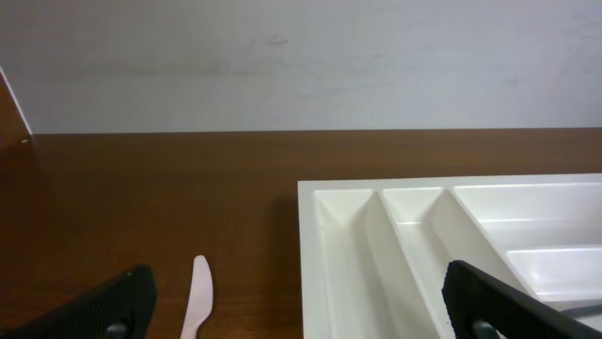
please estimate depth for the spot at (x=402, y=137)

~0.589 m

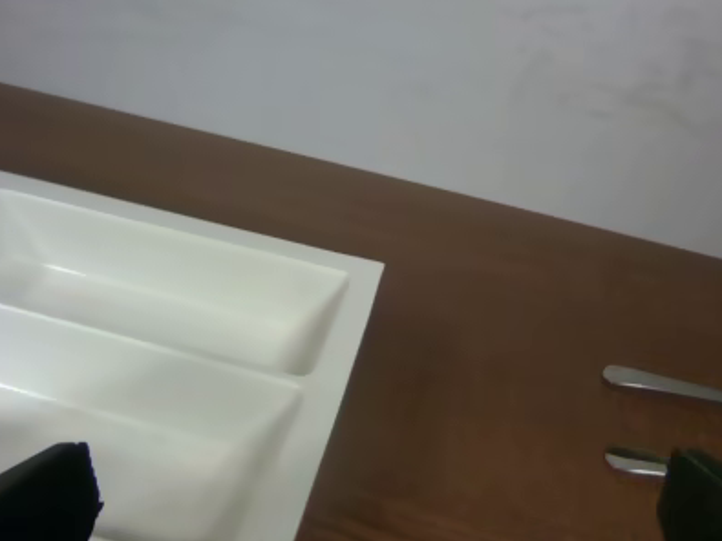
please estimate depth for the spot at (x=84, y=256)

~0.401 m

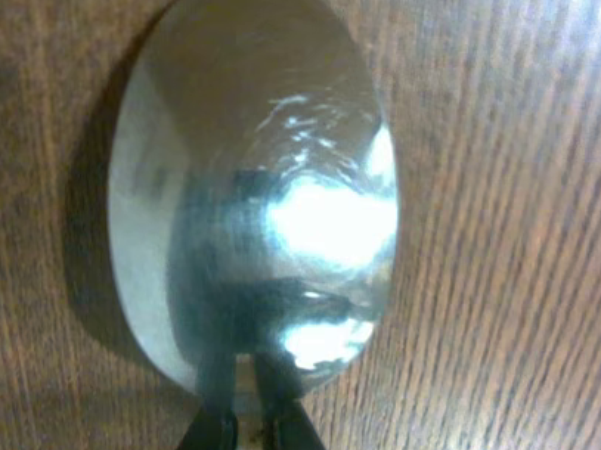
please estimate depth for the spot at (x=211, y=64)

~0.068 m

